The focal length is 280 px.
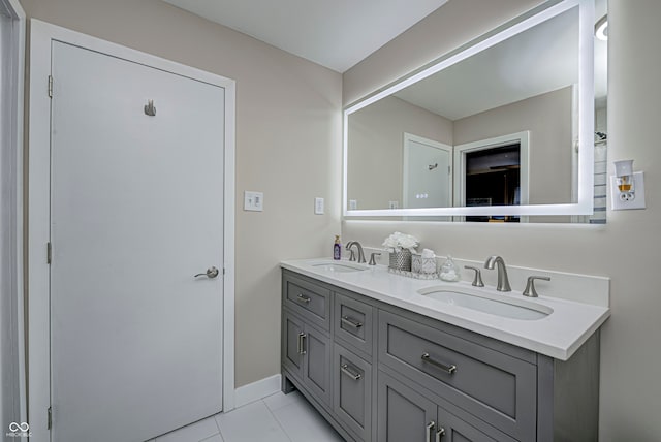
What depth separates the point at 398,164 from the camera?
2029 mm

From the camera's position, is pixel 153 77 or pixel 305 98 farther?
pixel 305 98

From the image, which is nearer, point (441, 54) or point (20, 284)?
point (20, 284)

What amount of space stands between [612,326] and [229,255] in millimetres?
1877

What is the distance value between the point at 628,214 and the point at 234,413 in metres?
2.22

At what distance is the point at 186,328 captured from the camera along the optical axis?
1670 mm

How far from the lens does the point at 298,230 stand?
2150mm

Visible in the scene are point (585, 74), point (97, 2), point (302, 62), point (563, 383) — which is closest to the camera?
point (563, 383)

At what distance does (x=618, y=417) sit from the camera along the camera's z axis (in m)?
1.02

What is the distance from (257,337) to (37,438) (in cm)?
108

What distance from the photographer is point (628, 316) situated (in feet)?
3.31

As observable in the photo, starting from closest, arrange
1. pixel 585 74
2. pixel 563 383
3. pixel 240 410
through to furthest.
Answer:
1. pixel 563 383
2. pixel 585 74
3. pixel 240 410

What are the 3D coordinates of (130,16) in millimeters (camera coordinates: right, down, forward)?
(-1079, -1106, 1516)

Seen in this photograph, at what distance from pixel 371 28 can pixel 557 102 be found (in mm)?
1203

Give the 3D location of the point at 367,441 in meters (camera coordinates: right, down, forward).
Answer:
(0.17, 1.01, 1.28)

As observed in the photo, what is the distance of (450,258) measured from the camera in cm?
153

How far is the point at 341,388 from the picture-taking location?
4.80 feet

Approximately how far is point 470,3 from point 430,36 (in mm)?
258

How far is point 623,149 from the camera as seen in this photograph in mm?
1038

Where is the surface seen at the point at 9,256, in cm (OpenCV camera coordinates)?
(-135, 15, 118)

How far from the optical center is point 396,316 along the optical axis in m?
1.16

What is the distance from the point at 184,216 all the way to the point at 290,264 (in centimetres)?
73

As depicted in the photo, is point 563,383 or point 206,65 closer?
point 563,383
